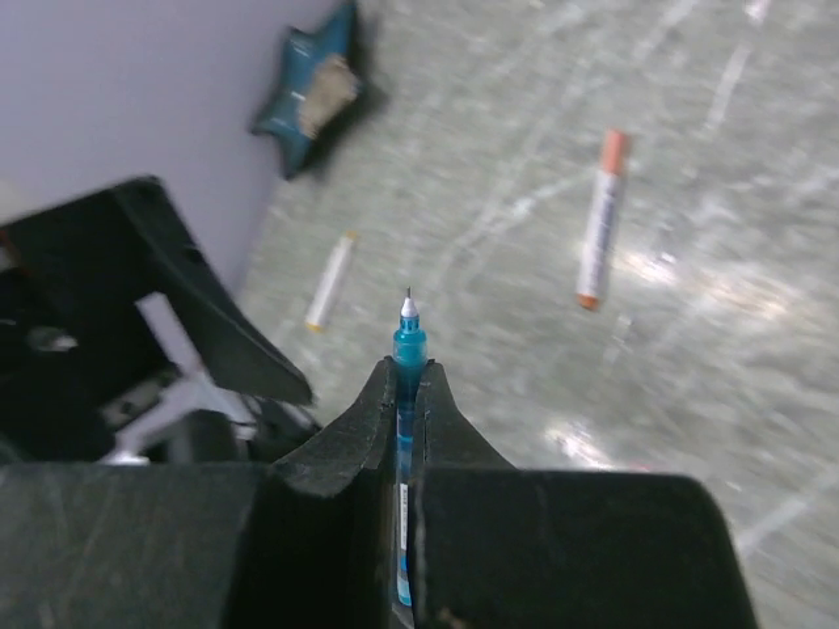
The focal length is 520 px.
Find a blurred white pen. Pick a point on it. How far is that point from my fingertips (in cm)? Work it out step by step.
Where the fingertips would meet: at (410, 375), depth ≈ 14.9 cm
Blurred white pen: at (597, 222), depth ≈ 35.2 cm
Ahead = object depth - fingertip depth = 35.2 - 14.9 = 20.3 cm
Right of the fingertips ≈ 12.0 cm
Down from the fingertips ≈ -8.0 cm
Straight-line distance = √(ahead² + right² + down²) = √(20.3² + 12.0² + (-8.0)²) = 24.9 cm
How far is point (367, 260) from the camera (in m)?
0.522
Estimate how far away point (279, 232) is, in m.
0.650
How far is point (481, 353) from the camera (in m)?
0.407
